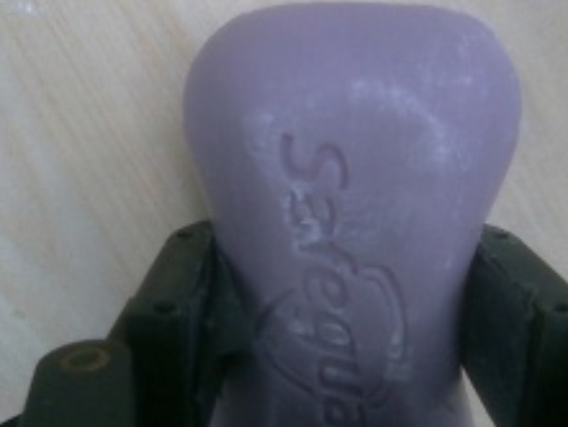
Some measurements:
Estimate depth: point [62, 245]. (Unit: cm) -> 11.2 cm, roughly.
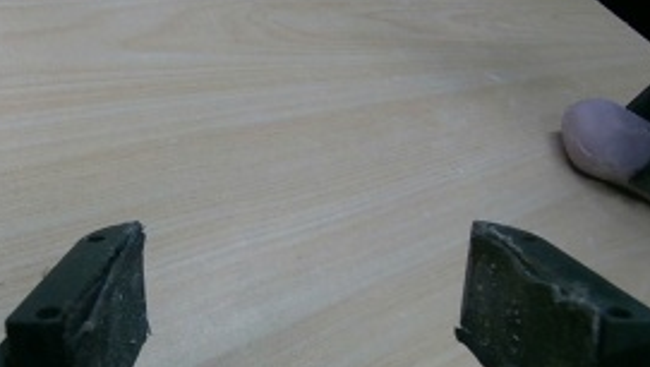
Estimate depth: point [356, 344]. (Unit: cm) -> 16.5 cm, roughly.
